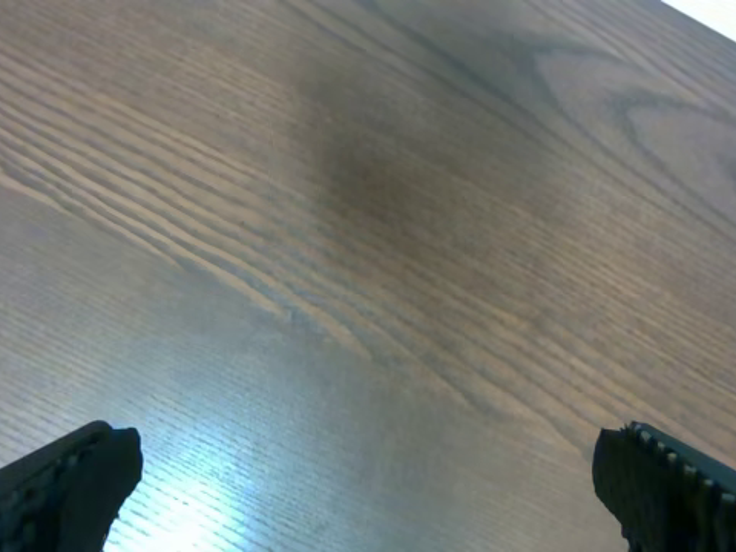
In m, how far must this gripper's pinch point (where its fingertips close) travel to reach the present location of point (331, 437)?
0.237

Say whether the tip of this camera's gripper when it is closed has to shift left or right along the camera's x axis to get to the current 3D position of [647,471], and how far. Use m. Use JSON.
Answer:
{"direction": "right", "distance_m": 0.048}

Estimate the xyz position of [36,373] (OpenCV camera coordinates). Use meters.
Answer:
(-0.204, 0.060, 0.303)

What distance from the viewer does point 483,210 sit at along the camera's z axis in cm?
35.1

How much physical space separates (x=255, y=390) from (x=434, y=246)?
153 mm

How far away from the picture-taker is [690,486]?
0.240 ft

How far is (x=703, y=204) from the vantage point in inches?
14.73

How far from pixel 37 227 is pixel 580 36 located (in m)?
0.407

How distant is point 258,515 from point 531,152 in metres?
0.308

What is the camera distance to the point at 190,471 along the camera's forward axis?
308mm

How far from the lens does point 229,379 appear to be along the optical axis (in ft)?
1.040

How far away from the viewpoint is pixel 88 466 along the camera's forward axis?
0.276ft

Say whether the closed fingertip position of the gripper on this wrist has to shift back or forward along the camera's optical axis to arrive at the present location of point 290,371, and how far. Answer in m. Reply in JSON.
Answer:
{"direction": "forward", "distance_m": 0.227}

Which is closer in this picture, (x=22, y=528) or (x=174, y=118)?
(x=22, y=528)

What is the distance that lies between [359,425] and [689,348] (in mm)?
246

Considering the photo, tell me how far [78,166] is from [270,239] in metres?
0.132

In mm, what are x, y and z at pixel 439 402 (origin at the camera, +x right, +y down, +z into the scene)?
(47, 84, 332)

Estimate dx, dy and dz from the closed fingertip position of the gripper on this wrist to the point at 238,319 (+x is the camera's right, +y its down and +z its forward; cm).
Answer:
(-8.3, -0.6, 22.7)

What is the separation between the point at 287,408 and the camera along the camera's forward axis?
1.047 feet

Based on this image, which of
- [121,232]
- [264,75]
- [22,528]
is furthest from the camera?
[264,75]

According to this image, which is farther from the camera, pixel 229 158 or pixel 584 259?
pixel 584 259

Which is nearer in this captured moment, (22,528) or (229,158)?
(22,528)

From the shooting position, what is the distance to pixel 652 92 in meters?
0.380

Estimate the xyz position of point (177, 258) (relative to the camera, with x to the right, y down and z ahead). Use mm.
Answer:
(-123, -11, 322)

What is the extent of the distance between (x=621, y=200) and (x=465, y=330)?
155 mm

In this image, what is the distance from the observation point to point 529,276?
350 mm

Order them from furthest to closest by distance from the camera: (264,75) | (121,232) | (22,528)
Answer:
1. (264,75)
2. (121,232)
3. (22,528)
